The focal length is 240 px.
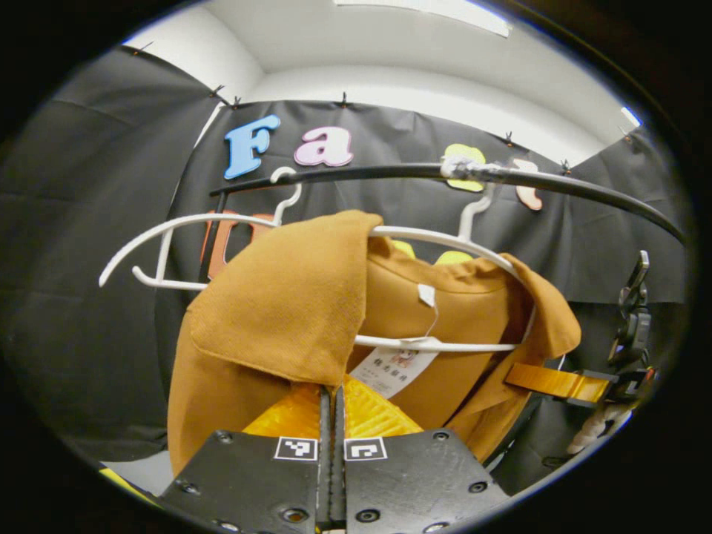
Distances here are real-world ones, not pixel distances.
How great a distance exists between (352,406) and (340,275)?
0.077 meters

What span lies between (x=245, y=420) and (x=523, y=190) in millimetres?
1017

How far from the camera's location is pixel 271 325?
0.357 feet

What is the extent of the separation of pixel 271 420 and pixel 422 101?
1.249 meters

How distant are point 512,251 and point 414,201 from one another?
15.24 inches

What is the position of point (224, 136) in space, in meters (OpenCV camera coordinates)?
(-0.532, -0.632, 0.735)

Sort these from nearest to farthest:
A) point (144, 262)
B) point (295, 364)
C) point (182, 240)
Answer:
point (295, 364)
point (144, 262)
point (182, 240)

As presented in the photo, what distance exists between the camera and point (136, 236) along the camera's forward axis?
1.772ft

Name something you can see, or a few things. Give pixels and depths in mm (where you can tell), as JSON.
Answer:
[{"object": "brown garment", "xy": [285, 311], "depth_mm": 112}, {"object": "white hanger", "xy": [436, 345]}, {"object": "black rail", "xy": [551, 181]}]

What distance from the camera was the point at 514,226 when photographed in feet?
2.245

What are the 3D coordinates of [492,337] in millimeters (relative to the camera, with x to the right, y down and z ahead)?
(127, 71, 184)

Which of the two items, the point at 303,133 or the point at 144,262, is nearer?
the point at 144,262

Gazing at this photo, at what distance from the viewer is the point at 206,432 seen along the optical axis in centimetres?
10.6

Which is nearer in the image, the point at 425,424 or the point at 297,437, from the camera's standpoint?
the point at 297,437

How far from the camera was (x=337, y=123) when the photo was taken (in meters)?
0.756

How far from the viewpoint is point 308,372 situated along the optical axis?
103 millimetres

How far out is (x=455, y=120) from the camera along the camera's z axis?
0.796m

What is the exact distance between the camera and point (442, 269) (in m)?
0.191
